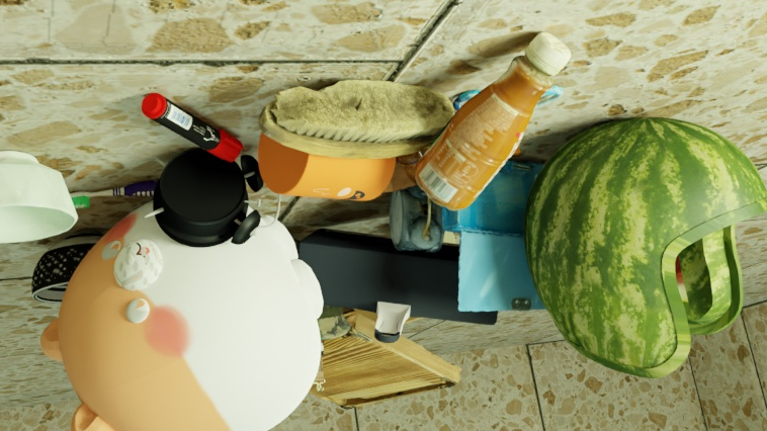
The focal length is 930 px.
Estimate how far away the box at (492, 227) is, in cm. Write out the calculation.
Edge pixels: (508, 161), (510, 309)
True size across the view ≈ 16.7 cm
Size in the image = √((510 − 508)² + (309 − 161)²) = 148 px
Distance from the camera = focal length × true size / size in the image = 930 × 16.7 / 148 = 104.9 cm
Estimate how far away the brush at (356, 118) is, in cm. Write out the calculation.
Edge pixels: (260, 116), (452, 116)
True size across the view ≈ 16.0 cm
Size in the image = 452 − 260 = 192 px
Distance from the camera = focal length × true size / size in the image = 930 × 16.0 / 192 = 77.5 cm
